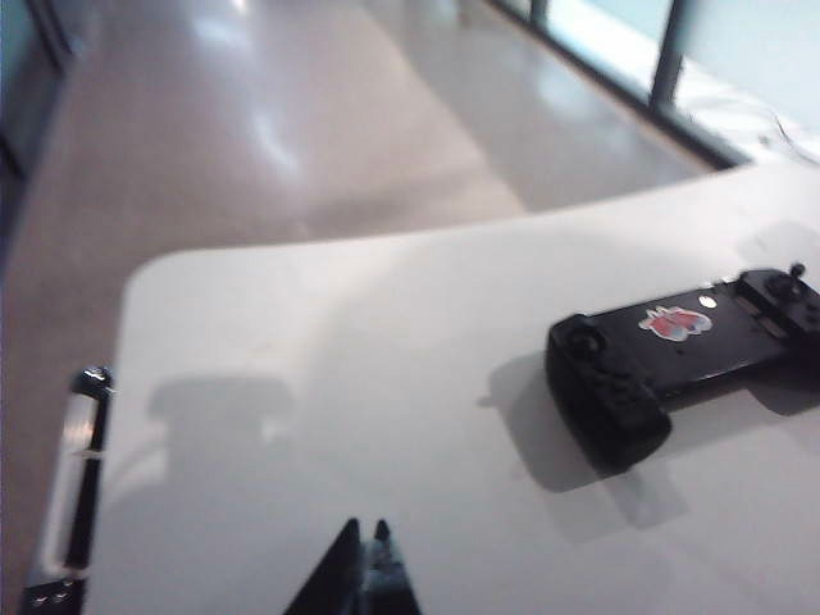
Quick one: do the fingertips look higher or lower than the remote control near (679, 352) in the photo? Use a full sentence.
In the photo, the fingertips appear lower than the remote control near (679, 352).
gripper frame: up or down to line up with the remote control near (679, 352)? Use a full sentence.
For pointing at the remote control near (679, 352), the required vertical shift in the tool frame is down.
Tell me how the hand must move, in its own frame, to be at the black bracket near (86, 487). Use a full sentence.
The TCP reaches the black bracket near (86, 487) after a tool-frame translation of 226 mm to the left, 226 mm down and 229 mm forward.
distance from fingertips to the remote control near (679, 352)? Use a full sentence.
The distance from the fingertips to the remote control near (679, 352) is 364 mm.
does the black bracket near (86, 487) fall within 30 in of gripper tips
yes
